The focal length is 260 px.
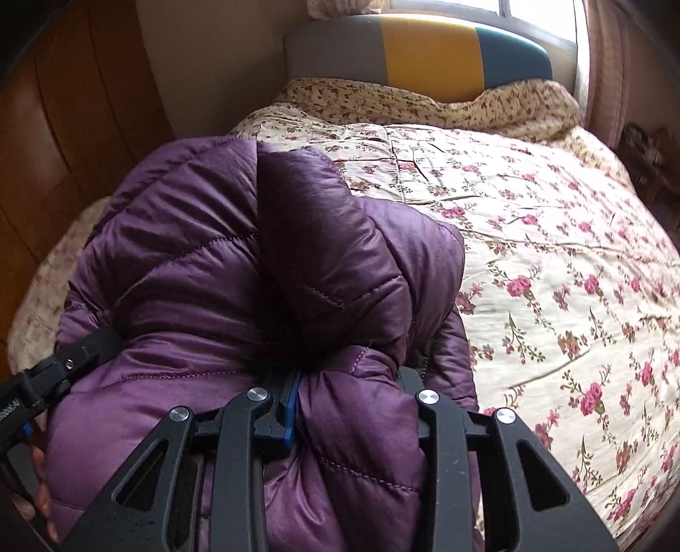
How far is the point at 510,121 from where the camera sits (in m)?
0.70

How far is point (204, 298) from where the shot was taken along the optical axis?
10.5 centimetres

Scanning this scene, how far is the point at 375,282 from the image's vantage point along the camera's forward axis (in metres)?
0.09

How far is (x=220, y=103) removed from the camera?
43.42 inches

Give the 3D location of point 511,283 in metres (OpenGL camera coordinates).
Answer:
(0.147, 0.001, -0.189)

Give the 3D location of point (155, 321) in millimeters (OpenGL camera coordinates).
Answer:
(-85, -17, -97)

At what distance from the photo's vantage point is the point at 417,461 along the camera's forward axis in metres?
0.05

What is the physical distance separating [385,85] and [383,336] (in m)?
1.00

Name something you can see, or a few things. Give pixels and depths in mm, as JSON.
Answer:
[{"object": "floral quilt", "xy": [553, 255], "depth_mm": 201}]

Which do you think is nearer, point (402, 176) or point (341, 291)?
point (341, 291)

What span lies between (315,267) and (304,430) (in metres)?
0.05

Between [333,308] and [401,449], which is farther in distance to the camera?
[333,308]

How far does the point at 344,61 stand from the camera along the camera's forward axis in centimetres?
69.8

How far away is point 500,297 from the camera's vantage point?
0.597 feet

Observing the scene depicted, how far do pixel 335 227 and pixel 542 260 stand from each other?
0.23m

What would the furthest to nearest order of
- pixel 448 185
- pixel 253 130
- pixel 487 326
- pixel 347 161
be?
pixel 253 130 > pixel 347 161 > pixel 448 185 > pixel 487 326

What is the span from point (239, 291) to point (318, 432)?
71 millimetres

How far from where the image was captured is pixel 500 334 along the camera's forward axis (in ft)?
0.53
